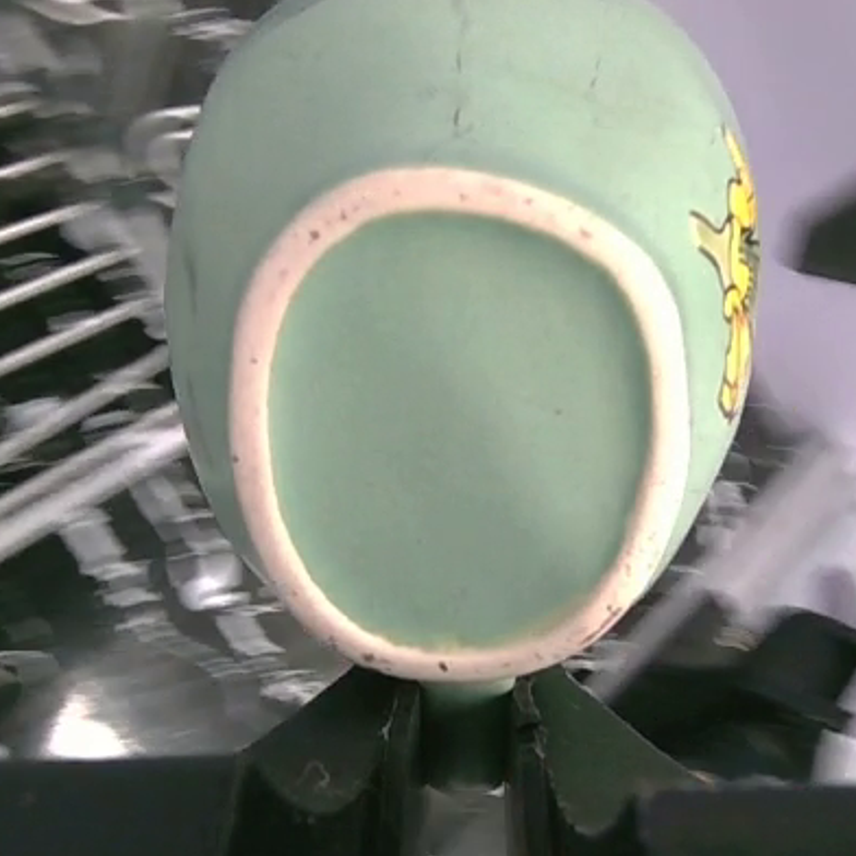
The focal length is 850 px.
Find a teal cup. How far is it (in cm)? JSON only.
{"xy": [466, 247], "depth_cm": 7.1}
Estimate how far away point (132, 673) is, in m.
0.38
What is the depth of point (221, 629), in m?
0.41
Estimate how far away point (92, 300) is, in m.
0.40
